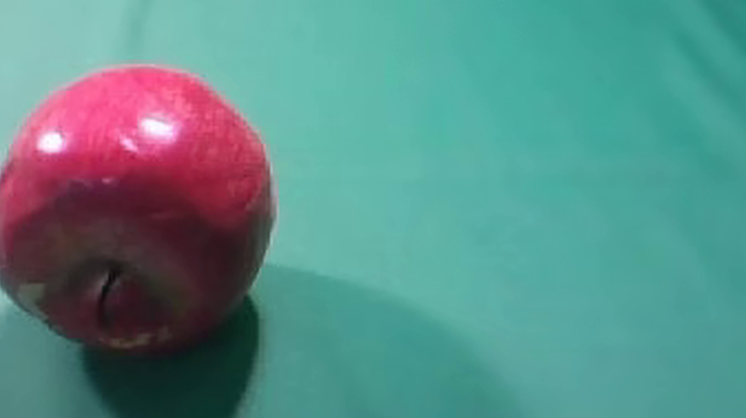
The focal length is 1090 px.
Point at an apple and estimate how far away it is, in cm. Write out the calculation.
Pixel: (136, 206)
Endpoints: (110, 347), (156, 68)
Size in the image = √((156 - 110)² + (347 - 68)²) = 283 px
Physical size ≈ 7.8 cm
Depth = focal length · physical size / size in the image = 1090 · 7.8 / 283 = 30.0 cm
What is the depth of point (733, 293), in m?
0.344
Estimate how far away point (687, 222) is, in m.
0.372
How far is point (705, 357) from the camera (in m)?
0.322
